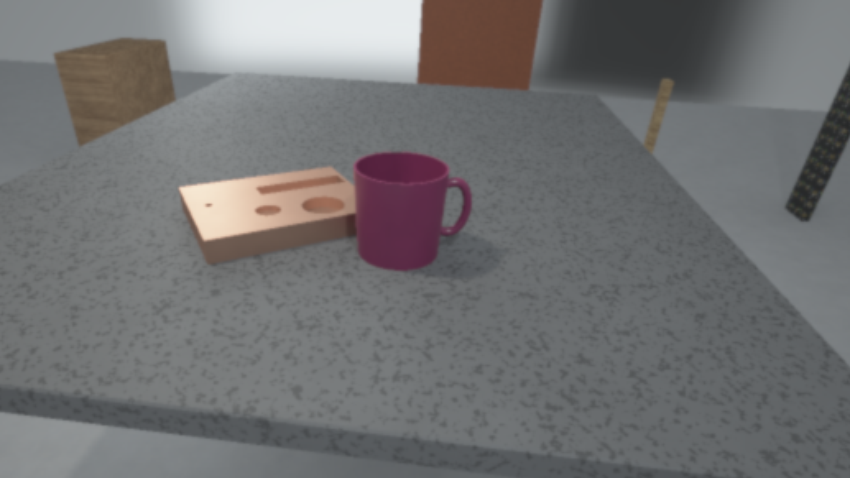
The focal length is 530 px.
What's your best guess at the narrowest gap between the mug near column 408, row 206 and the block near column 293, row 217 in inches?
0.3
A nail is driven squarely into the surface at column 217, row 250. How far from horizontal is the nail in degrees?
0
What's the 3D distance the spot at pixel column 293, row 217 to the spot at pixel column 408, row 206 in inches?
5.7
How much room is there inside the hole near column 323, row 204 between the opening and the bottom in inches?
0.5
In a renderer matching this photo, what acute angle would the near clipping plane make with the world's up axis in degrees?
27
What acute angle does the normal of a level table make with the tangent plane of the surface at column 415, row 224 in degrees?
3
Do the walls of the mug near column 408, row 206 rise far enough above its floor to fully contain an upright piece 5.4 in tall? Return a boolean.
false
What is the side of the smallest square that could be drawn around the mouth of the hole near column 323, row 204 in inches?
1.9
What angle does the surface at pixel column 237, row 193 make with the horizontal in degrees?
0
